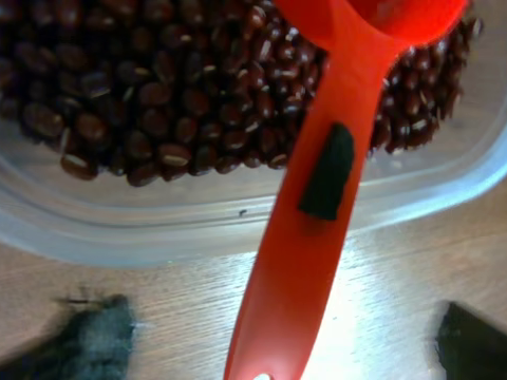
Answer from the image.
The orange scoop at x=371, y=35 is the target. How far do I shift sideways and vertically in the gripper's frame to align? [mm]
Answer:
17 right, 71 up
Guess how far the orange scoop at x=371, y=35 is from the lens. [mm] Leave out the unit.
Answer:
71
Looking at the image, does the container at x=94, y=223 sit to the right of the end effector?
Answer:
No.
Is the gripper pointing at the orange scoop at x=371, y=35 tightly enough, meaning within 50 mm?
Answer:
No.
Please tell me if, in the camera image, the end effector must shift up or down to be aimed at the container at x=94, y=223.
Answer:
up
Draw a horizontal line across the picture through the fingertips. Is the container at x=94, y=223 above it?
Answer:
Yes.
